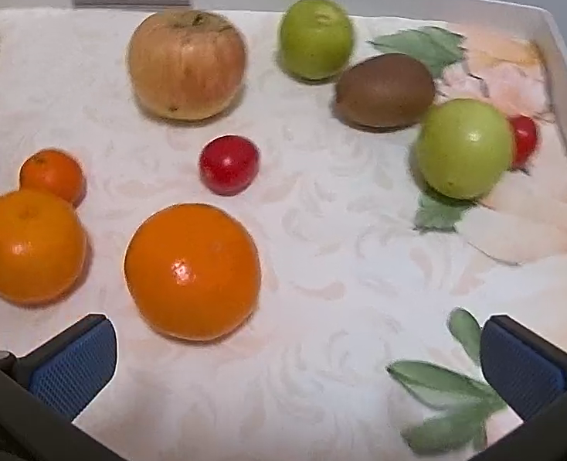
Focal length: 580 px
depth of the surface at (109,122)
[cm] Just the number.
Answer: 35.3
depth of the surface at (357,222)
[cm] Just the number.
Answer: 30.9
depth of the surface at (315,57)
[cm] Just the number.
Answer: 35.7
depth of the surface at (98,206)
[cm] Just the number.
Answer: 31.2
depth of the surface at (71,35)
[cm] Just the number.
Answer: 40.8
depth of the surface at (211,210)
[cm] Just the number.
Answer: 25.7
